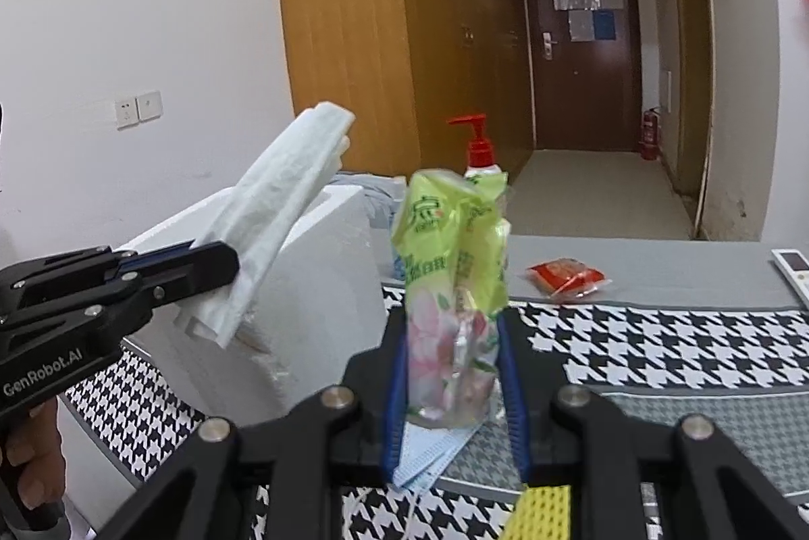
Q1. Going by the picture, should the yellow sponge be shifted left or right to make it more off-centre?
A1. Right

Q2. Counting sideways only, which of the red packet at pixel column 564, row 279 or the light blue mask sits farther from the left side of the frame?
A2. The red packet

Q3. Were the photo printed and hung upside down on a wall, which of the green plastic packet at pixel column 453, row 272 or the light blue mask would be seen nearer the floor?
A3. The green plastic packet

Q4. If one arm comes in from the left edge of the photo and another from the right, which arm is farther from the yellow sponge, left or right?
A4. Left

Q5. Which appears later when sweeping across the photo from left to right, the red packet at pixel column 564, row 279 or the light blue mask?
A5. The red packet

Q6. If the image is read out row by row starting from the top, is the yellow sponge reached before the green plastic packet at pixel column 453, row 272?
A6. No

